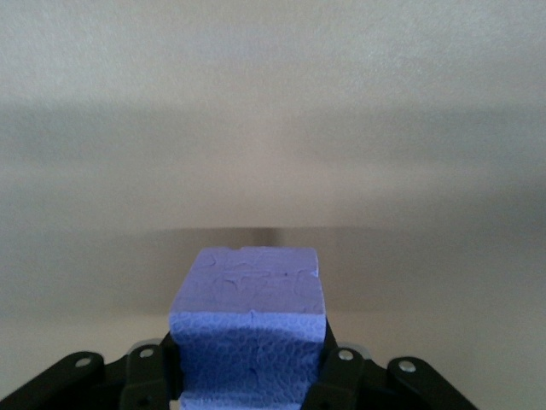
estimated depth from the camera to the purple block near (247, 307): 0.117m
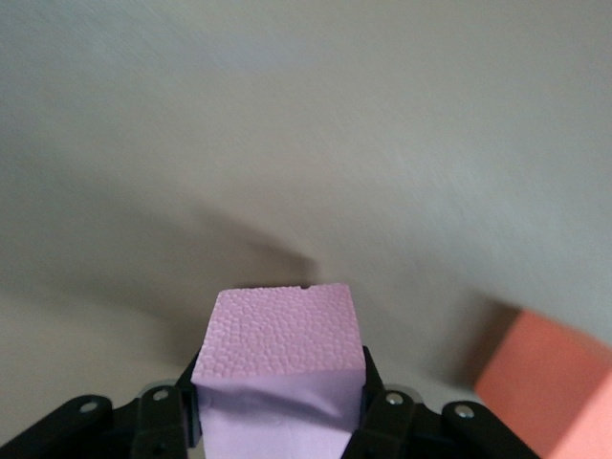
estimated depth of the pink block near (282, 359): 0.124m
